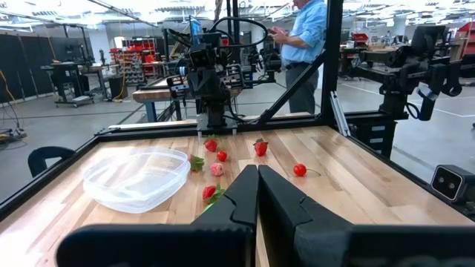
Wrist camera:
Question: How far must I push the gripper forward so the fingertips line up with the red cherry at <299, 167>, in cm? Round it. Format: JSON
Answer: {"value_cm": 35}

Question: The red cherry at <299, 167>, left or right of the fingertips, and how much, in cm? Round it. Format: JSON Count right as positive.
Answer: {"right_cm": 11}

